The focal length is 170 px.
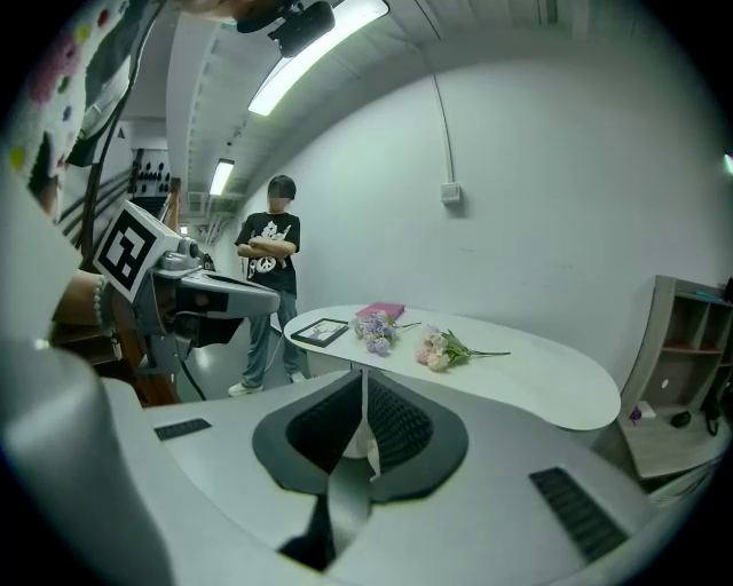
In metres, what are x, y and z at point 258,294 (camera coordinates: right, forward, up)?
(-0.110, 0.157, -0.005)

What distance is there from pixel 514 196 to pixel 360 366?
2.811ft

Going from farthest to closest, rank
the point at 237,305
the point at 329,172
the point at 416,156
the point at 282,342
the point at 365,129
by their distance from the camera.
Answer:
the point at 282,342
the point at 329,172
the point at 365,129
the point at 416,156
the point at 237,305

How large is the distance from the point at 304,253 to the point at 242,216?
2.744 m

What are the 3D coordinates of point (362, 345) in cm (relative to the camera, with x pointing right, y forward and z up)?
(-1.8, 53.4, -17.7)

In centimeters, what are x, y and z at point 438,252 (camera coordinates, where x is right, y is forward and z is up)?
(33.3, 78.4, 17.6)

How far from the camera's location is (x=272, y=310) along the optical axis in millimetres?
169

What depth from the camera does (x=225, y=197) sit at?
8.216ft

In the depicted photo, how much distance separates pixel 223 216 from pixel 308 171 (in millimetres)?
4162

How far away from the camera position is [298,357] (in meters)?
1.413

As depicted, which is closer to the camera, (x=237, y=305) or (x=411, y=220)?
(x=237, y=305)

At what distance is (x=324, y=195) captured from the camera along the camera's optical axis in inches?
48.82

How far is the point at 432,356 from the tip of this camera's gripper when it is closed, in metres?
0.346

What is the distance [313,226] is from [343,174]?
0.495m

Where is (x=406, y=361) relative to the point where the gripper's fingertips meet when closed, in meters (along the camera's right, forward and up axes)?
(0.108, 0.330, -0.139)

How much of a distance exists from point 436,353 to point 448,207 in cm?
65.6

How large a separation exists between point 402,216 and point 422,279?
348 mm

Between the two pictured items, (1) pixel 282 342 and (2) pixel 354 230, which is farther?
(1) pixel 282 342

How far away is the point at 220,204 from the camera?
124.25 inches

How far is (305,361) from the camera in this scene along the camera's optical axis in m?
1.644

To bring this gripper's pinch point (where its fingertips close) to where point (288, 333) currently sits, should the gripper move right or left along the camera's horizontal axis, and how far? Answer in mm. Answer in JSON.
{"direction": "left", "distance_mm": 293}

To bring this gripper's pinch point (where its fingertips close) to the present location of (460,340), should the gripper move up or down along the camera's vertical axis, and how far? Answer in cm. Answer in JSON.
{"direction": "down", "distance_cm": 11.8}

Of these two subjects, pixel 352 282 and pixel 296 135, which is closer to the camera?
pixel 352 282

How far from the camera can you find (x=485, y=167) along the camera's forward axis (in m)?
0.576

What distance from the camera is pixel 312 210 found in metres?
1.368

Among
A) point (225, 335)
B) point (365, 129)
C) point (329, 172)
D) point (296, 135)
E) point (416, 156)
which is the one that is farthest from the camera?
point (296, 135)

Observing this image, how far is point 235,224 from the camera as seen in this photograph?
3.485 meters
